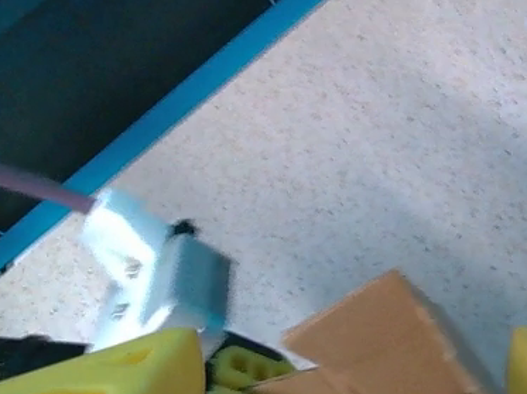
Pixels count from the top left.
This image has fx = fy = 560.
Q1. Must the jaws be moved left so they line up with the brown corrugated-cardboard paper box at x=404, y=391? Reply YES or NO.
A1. NO

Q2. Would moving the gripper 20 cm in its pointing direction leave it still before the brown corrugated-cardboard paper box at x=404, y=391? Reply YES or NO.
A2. NO

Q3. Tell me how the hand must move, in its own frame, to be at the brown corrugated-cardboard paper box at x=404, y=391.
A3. right 2.5 cm, down 13.8 cm and forward 10.9 cm

